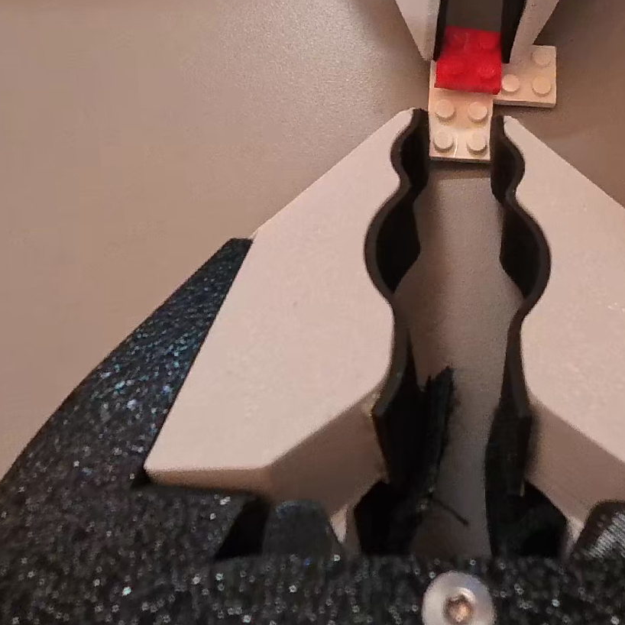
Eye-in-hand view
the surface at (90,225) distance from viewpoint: 16.5 cm.
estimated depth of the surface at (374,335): 8.2 cm.
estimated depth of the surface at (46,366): 16.2 cm.
